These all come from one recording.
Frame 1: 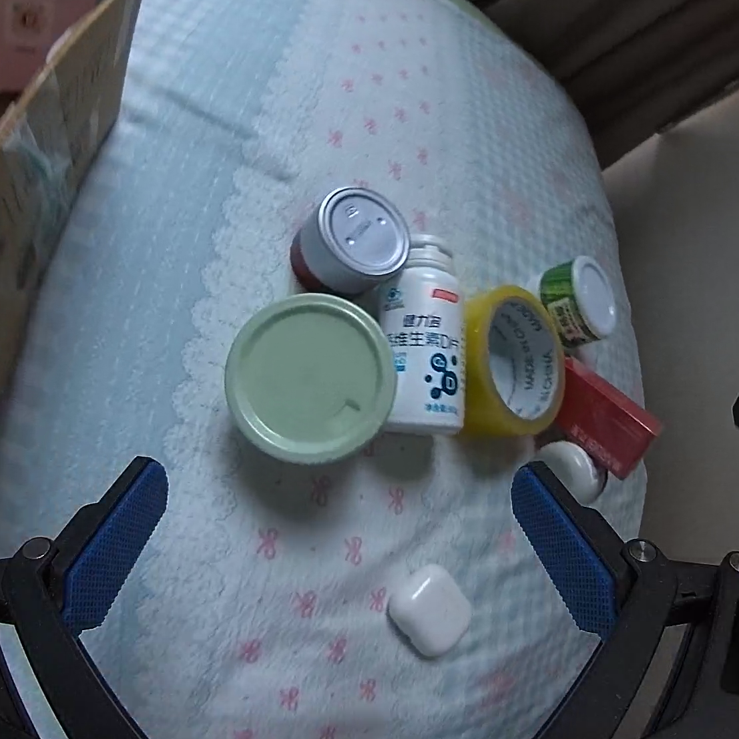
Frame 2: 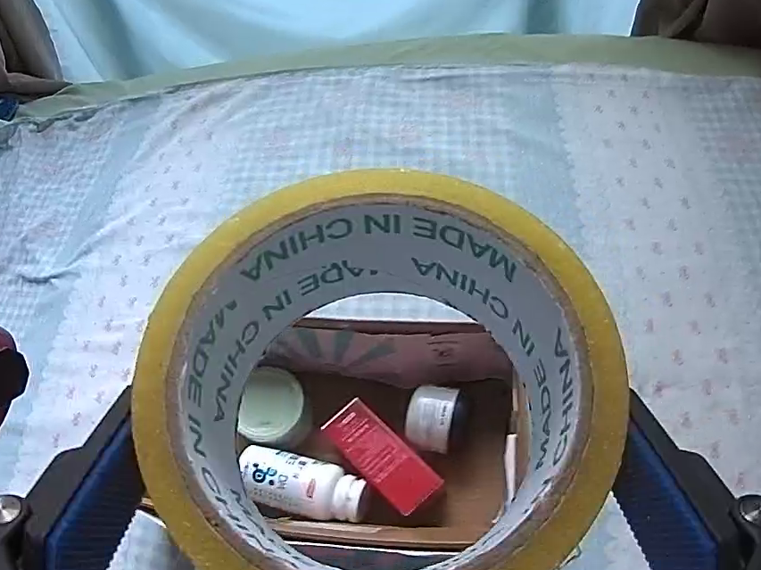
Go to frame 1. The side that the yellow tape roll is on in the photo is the right.
